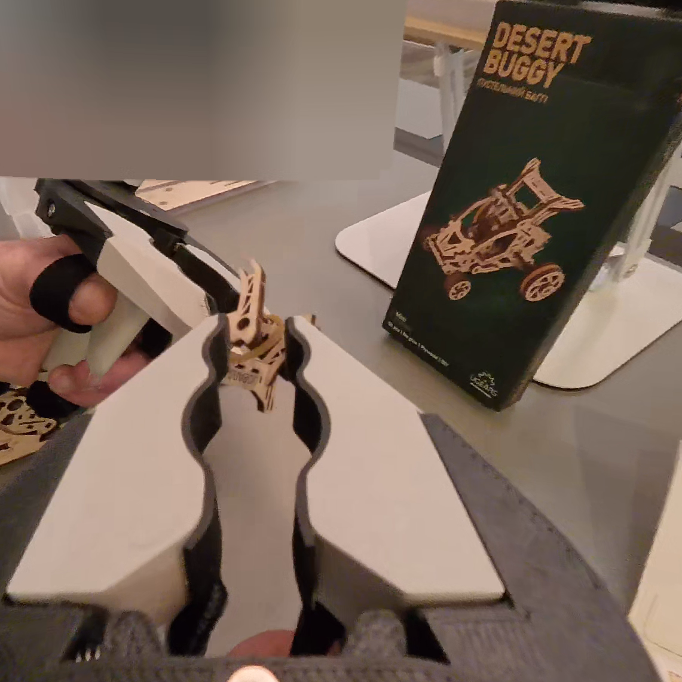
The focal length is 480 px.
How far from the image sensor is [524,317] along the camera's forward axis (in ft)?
0.862

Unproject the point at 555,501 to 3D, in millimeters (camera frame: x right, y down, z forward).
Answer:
(101, 81, 257)

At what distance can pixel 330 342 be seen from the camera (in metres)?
0.119

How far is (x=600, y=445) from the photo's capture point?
0.285 m

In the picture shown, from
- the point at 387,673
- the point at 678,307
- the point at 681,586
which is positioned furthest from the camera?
the point at 678,307

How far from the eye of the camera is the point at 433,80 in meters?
2.727

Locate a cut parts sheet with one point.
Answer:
[8,425]

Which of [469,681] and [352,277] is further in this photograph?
[352,277]

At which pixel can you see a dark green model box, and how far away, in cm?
[511,195], 25.4 cm

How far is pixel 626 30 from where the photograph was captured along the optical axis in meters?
0.209

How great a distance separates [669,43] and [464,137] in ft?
0.277

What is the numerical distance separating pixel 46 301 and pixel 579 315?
1.081 ft

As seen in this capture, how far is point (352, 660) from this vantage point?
5.2 centimetres

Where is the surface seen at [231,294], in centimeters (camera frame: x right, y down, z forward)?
(-5.1, -2.0, 21.0)

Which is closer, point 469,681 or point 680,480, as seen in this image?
point 469,681

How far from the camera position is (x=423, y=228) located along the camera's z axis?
0.294m

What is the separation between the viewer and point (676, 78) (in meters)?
0.202

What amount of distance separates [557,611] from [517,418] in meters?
0.240
